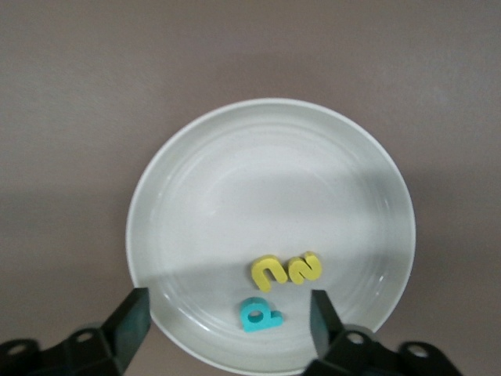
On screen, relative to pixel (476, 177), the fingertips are lower.
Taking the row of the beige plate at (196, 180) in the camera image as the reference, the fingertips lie below it.
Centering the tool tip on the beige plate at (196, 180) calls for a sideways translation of 2.9 cm left.
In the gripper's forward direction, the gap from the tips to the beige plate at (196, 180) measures 6.1 cm.
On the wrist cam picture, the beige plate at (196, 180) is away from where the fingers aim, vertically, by 5.9 cm up.
